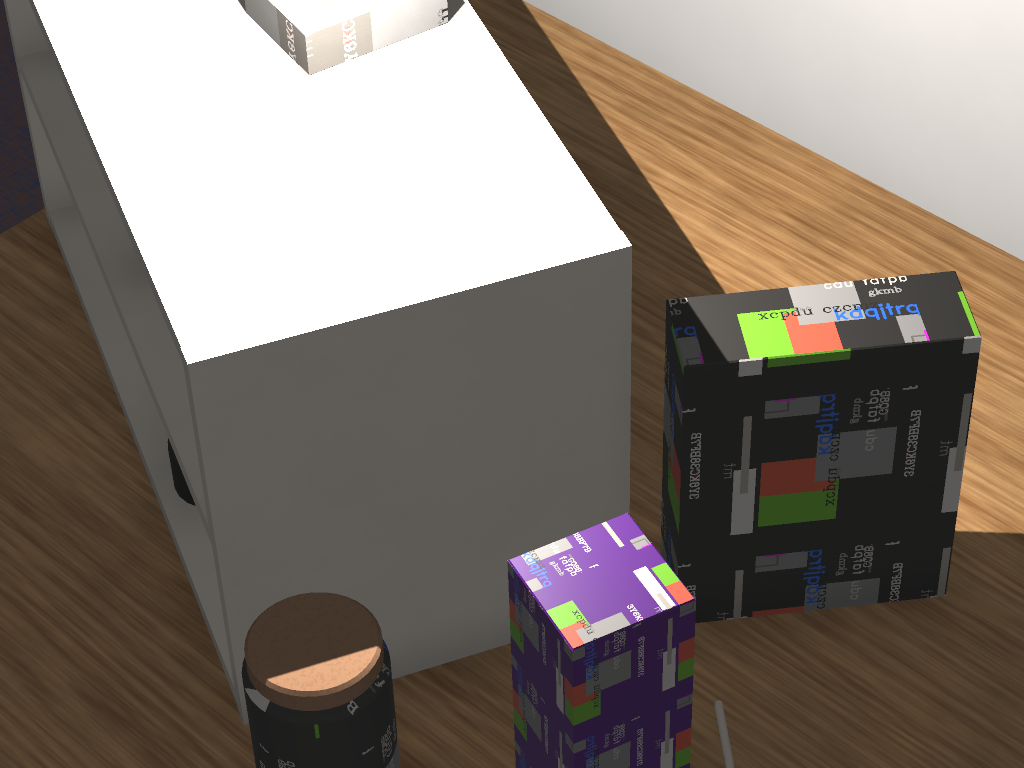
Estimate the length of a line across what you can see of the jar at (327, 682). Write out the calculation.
Actual span ≈ 7.5 cm
Opposite edges: (244, 690), (391, 676)
Span in pixels = √((391 − 244)² + (690 − 676)²) = 148 px
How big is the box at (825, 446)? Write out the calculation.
Actual span ≈ 17.3 cm
Opposite edges: (663, 463), (968, 432)
Span in pixels = √((968 − 663)² + (463 − 432)²) = 307 px
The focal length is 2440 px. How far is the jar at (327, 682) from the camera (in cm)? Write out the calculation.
Depth = focal length × actual span ÷ span in pixels = 2440 × 7.5 ÷ 148 = 123.6 cm
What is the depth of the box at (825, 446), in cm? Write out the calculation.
Depth = focal length × actual span ÷ span in pixels = 2440 × 17.3 ÷ 307 = 137.5 cm
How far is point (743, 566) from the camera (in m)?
1.415
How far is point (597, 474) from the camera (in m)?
1.371
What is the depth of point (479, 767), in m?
1.370
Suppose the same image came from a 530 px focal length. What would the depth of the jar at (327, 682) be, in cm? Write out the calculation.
Depth = focal length × actual span ÷ span in pixels = 530 × 7.5 ÷ 148 = 26.9 cm
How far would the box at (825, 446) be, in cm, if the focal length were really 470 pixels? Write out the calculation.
Depth = focal length × actual span ÷ span in pixels = 470 × 17.3 ÷ 307 = 26.5 cm
